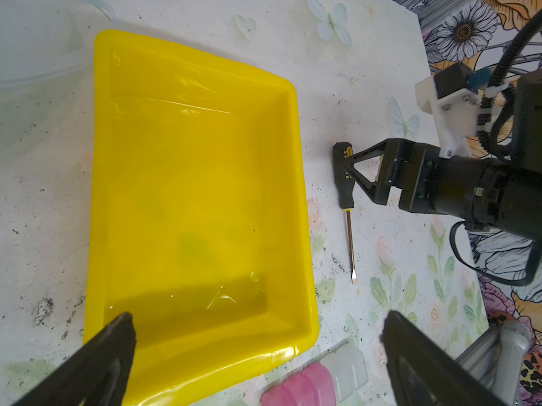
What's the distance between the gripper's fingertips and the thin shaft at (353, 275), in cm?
Roughly 30.3 centimeters

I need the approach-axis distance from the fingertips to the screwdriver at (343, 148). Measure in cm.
Roughly 29.1 centimeters

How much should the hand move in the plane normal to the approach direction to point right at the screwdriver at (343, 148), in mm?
Right: 117 millimeters, down: 33 millimeters

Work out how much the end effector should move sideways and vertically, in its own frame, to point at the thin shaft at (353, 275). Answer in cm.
Right: 12.8 centimeters, down: 18.1 centimeters

